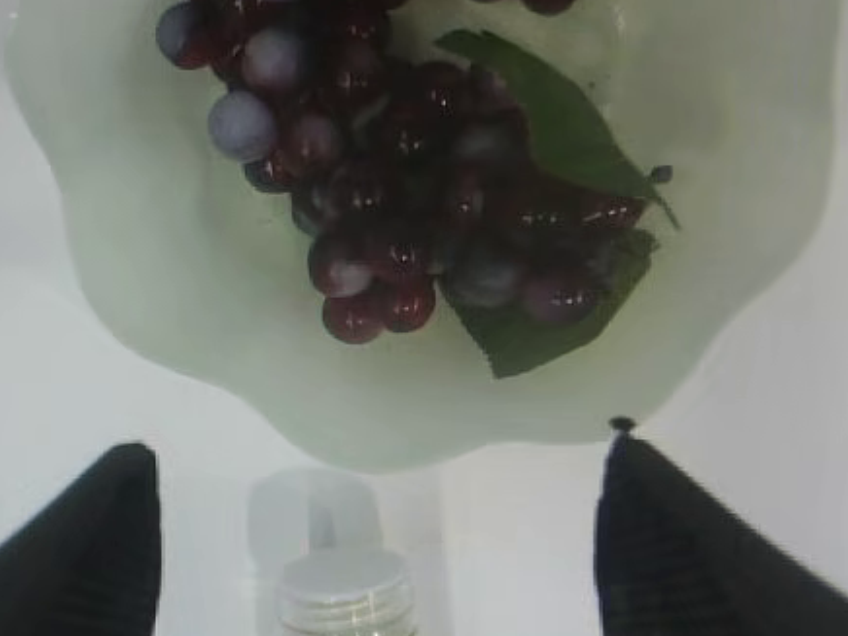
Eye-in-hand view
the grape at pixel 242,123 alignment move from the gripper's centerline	33 mm to the left, 18 mm up
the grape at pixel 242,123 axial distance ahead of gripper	136 mm
